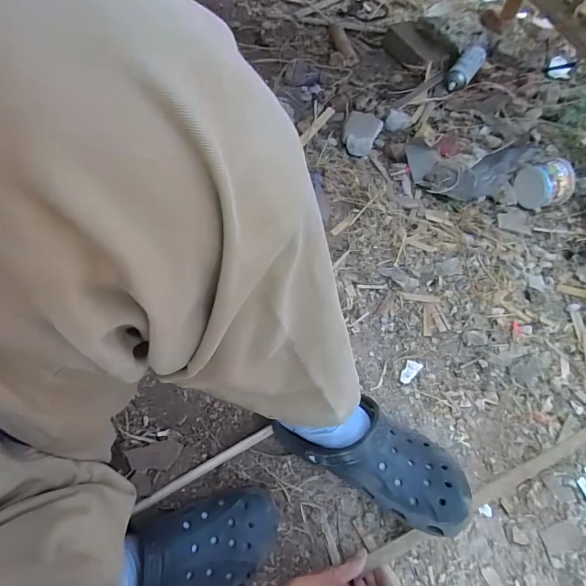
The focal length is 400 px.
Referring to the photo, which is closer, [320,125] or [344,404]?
[344,404]

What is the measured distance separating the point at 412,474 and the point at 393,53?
3.949ft

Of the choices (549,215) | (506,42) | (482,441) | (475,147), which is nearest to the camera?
(482,441)

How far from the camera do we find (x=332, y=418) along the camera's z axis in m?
0.427

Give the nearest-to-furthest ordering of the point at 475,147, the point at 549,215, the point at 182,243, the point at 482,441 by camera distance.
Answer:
1. the point at 182,243
2. the point at 482,441
3. the point at 549,215
4. the point at 475,147

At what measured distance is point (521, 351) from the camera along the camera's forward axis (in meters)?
0.698

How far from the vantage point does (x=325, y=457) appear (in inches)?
19.40

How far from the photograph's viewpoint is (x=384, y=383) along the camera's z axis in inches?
26.08

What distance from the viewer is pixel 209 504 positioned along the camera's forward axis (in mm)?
502

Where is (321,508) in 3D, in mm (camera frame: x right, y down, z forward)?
(39, 297, 548)

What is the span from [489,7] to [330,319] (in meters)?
1.620

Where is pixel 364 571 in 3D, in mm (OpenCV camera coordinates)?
(89, 349, 498)

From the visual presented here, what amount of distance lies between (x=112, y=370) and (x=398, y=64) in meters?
1.296

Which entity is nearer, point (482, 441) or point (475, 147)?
point (482, 441)

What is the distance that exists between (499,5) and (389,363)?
4.491 ft

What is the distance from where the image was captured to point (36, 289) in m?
0.113

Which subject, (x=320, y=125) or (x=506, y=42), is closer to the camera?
(x=320, y=125)

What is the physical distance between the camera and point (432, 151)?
0.974m

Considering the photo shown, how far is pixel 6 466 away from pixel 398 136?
1046mm

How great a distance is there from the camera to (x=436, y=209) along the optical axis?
2.896 ft

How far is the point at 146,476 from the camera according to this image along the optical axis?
0.543 meters

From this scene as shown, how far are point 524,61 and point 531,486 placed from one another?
1271 millimetres

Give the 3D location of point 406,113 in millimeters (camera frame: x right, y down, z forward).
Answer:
(301, -475, 1050)
